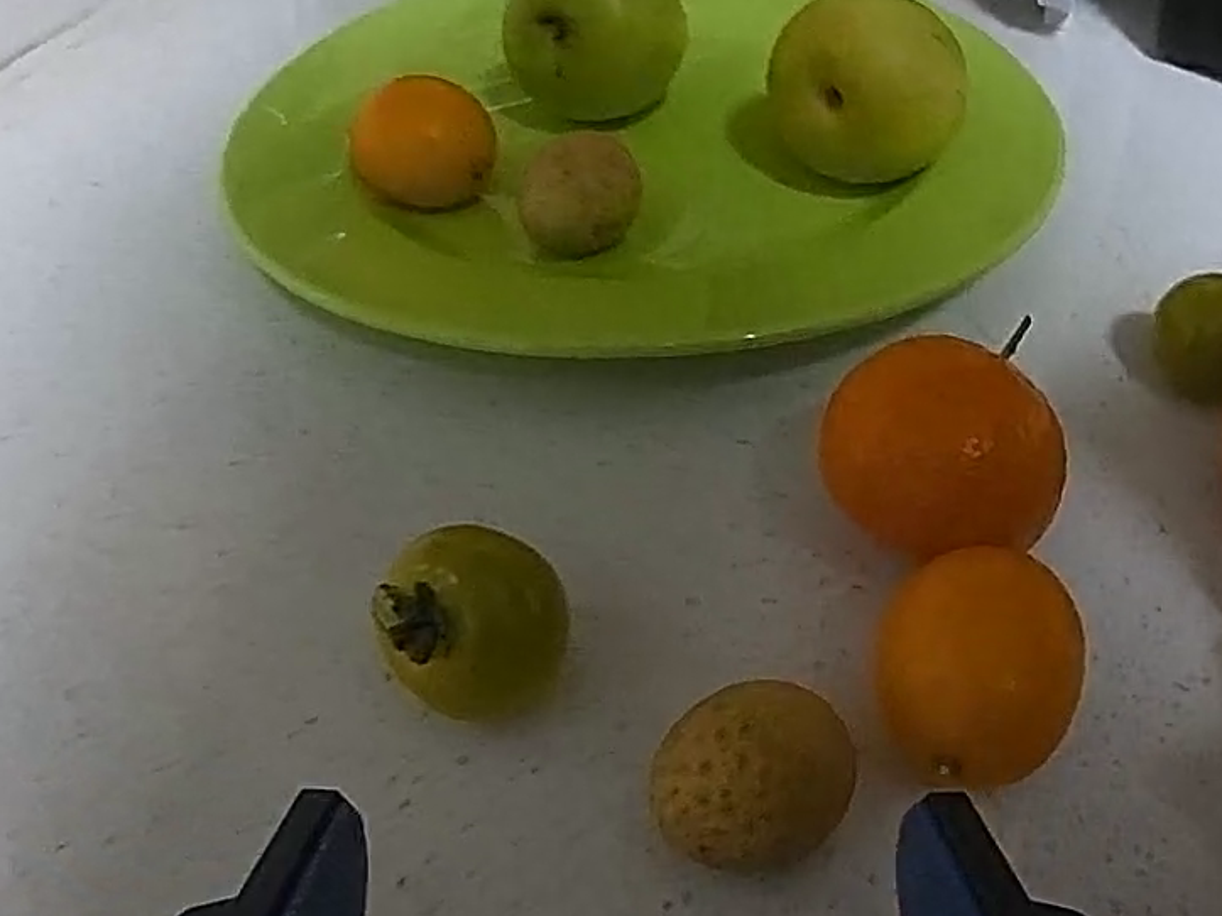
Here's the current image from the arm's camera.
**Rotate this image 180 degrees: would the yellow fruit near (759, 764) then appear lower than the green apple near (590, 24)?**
no

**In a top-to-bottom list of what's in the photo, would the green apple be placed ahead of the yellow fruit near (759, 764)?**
yes

